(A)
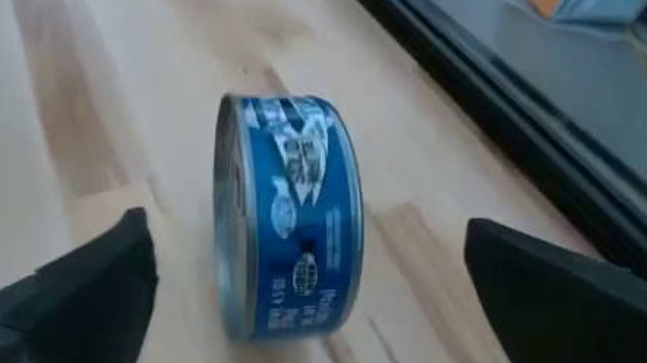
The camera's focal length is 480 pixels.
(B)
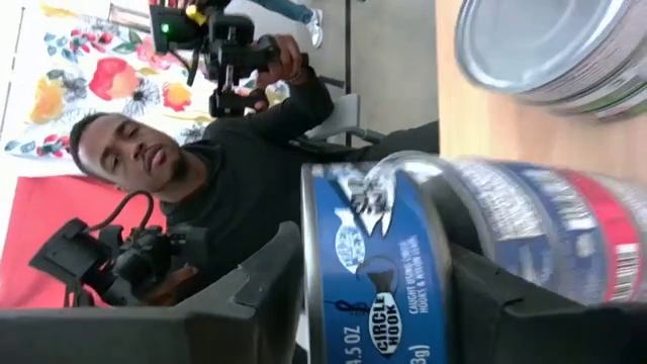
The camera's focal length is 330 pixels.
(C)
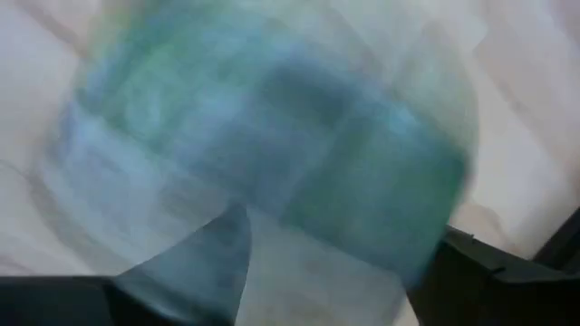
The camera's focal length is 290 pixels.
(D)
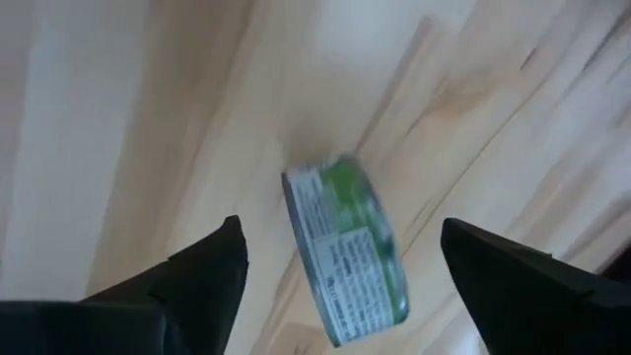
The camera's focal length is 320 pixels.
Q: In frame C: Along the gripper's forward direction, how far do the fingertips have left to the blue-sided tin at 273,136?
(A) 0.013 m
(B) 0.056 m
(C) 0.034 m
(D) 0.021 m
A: C
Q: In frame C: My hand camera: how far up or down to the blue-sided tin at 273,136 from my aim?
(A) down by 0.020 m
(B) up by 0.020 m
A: B
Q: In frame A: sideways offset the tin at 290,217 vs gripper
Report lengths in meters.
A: Left by 0.006 m
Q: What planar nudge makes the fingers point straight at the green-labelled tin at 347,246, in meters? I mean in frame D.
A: Left by 0.001 m and down by 0.004 m
